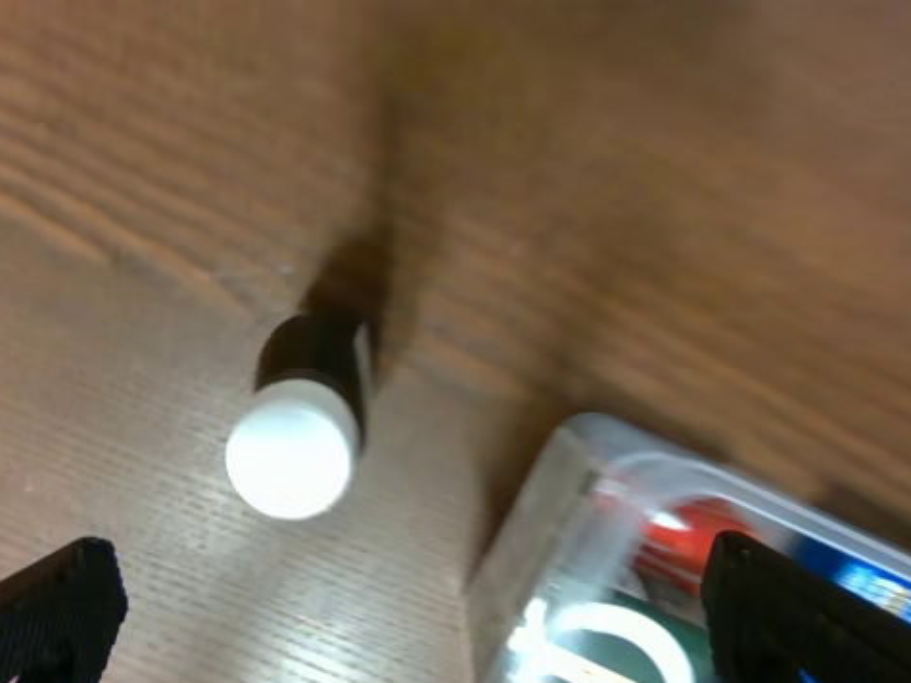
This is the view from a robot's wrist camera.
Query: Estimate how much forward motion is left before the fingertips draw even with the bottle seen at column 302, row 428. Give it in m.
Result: Estimated 0.050 m.
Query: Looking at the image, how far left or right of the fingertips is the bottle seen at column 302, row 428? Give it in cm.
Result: Looks like 2.1 cm to the left.
